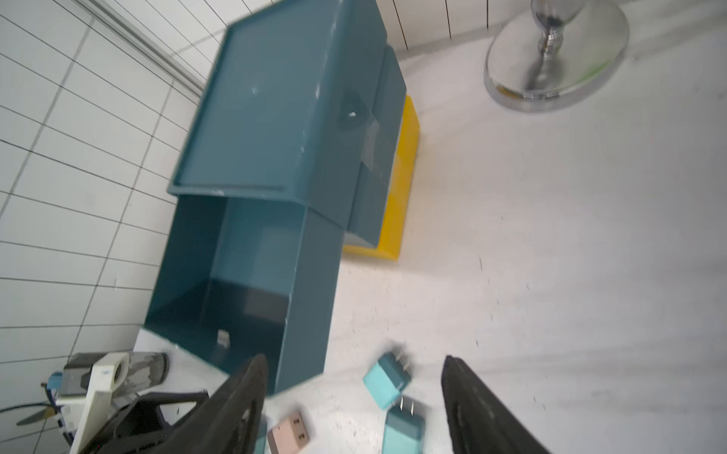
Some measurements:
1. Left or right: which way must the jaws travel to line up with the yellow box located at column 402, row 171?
Right, as far as I can tell.
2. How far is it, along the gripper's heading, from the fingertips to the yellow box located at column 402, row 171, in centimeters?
Approx. 27.7 cm.
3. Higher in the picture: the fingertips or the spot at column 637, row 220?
In the picture, the spot at column 637, row 220 appears higher than the fingertips.
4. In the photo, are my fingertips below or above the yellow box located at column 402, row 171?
The fingertips appear below the yellow box located at column 402, row 171 in the photo.
